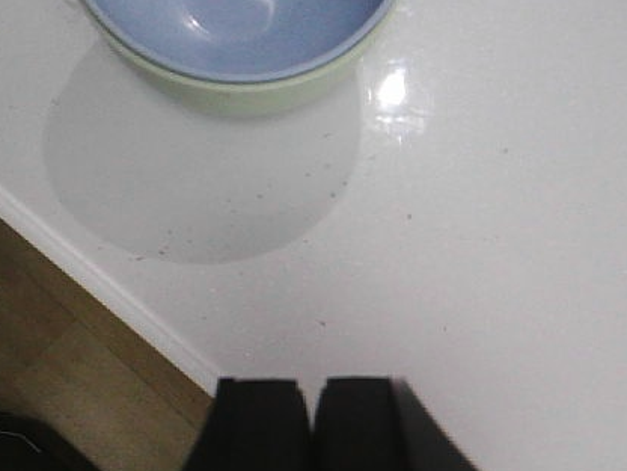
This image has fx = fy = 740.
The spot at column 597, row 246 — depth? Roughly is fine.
13 inches
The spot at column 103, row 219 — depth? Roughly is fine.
12 inches
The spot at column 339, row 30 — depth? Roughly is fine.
13 inches
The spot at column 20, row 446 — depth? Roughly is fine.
37 inches
